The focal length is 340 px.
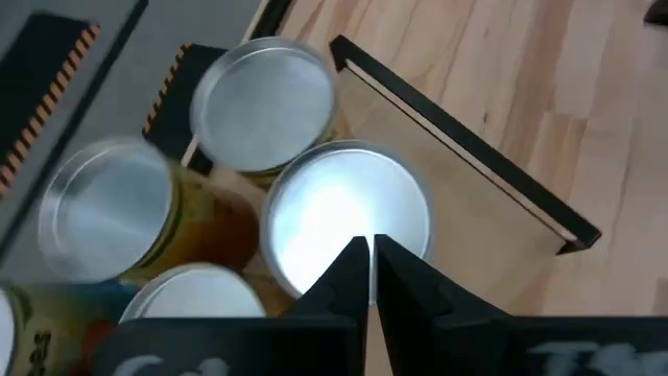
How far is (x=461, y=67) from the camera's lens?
412 mm

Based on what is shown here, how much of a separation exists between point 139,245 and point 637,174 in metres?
0.445

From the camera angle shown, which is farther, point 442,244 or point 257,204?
point 257,204

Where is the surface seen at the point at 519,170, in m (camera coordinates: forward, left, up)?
(0.190, -0.103, 0.012)

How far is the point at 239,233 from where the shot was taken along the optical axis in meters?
0.214

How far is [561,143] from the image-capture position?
1.204 feet

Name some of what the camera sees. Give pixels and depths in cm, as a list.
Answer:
- shelf [475,213]: 22.0 cm

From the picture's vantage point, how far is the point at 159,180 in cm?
15.4

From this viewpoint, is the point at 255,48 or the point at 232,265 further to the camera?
the point at 232,265

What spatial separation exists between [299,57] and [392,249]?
107 mm

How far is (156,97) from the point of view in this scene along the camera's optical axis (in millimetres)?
1566

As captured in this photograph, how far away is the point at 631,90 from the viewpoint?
0.369 m

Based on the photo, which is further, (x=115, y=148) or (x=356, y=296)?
(x=115, y=148)

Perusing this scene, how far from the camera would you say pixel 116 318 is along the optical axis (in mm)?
199

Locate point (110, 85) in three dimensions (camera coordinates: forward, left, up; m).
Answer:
(1.637, 1.111, 0.520)

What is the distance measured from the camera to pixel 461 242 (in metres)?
0.217

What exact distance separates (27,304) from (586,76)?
518 millimetres

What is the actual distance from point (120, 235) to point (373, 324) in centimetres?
14.9
